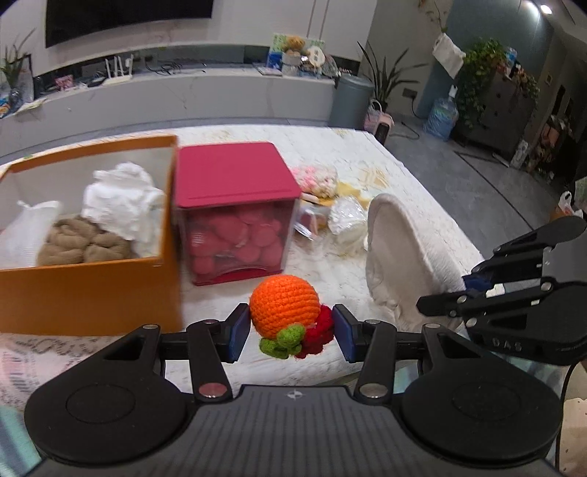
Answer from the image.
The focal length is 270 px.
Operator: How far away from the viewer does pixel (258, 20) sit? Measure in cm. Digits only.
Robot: 133.1
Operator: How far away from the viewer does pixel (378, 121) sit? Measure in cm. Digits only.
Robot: 148.5
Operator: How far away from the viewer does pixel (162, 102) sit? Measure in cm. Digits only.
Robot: 136.8
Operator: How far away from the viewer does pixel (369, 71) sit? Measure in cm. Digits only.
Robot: 181.6
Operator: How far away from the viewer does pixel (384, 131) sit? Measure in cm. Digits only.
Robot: 146.7
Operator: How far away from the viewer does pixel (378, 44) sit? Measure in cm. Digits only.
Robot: 165.0
